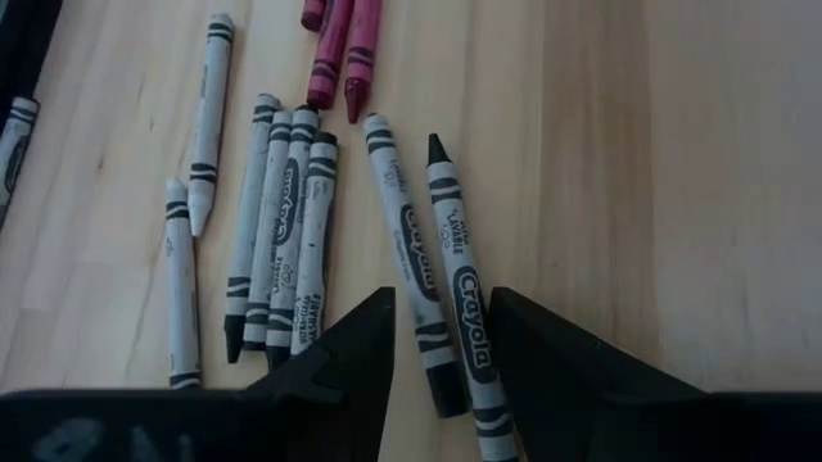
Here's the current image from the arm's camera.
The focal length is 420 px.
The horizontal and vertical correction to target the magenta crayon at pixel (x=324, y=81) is 4.0 centimeters to the left and 5.6 centimeters up.
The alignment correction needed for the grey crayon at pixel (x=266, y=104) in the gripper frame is 6.1 centimeters to the left and 4.9 centimeters up.
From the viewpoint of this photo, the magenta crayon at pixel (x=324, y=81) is 13.8 centimeters away.
